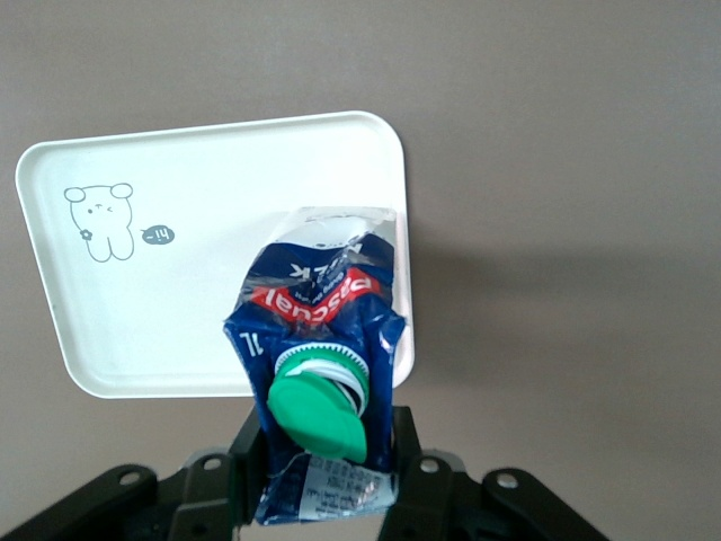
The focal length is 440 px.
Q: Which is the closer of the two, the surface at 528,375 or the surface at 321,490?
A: the surface at 321,490
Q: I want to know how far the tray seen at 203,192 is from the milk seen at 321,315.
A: 235 millimetres
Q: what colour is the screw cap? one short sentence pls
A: The screw cap is green.
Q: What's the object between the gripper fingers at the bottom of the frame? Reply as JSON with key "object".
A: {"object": "milk carton"}
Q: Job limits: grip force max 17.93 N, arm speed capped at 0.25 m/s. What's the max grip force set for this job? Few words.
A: 17.93 N
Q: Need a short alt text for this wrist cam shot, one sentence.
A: A black gripper holds a carton over the edge of a tray with a cartoon animal drawn on it.
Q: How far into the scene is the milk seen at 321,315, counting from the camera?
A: 150 millimetres
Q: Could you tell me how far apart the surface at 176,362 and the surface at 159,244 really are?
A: 105 millimetres
